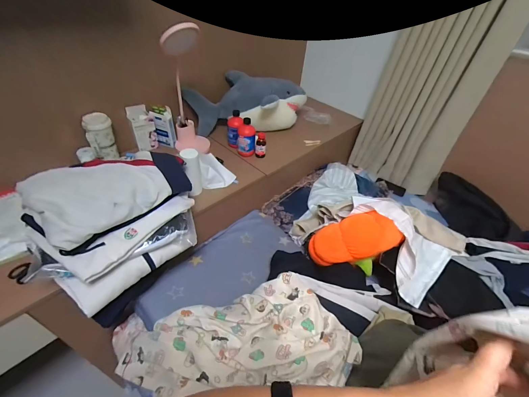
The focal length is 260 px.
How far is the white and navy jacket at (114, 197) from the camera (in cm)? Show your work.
Opposite edges: (24, 222), (185, 174)
Real size ≈ 43.9 cm
Apparent size = sqrt((185 - 24)^2 + (222 - 174)^2) = 168 px
Distance from the camera = focal length * real size / apparent size = 260 * 43.9 / 168 = 67.9 cm
